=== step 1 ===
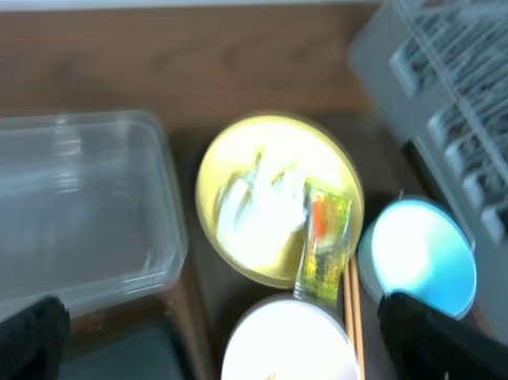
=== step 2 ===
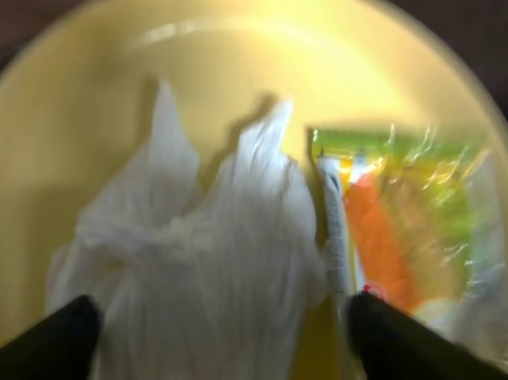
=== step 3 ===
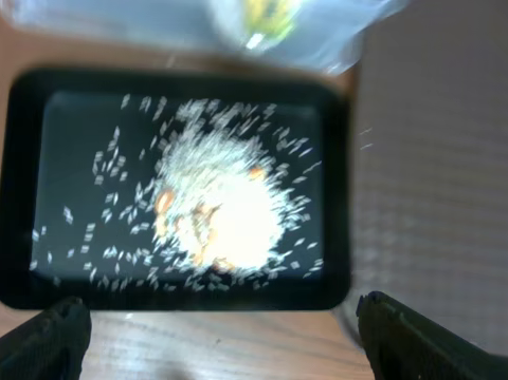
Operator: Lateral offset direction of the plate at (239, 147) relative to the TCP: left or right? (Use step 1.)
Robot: Right.
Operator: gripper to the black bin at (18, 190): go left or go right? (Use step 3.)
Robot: Left.
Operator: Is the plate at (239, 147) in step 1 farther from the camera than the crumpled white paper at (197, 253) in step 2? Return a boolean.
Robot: True
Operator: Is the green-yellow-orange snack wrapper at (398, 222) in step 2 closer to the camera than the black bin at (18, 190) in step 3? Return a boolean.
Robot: True
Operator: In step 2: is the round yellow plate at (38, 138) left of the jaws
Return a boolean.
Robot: True
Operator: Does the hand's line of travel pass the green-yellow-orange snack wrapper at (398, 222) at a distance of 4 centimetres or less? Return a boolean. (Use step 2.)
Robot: False
